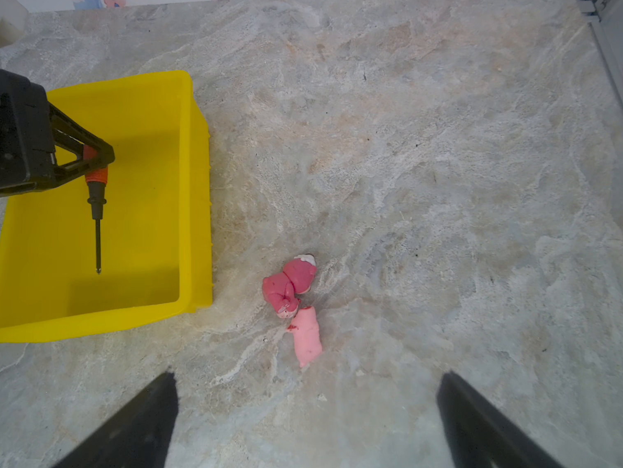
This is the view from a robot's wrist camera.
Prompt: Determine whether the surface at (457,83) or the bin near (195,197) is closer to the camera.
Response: the bin near (195,197)

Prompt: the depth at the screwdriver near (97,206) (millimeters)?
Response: 267 mm

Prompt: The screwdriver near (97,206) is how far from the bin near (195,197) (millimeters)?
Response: 92 mm

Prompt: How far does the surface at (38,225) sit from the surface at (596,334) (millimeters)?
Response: 557 mm

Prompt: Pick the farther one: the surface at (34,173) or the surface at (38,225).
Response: the surface at (38,225)

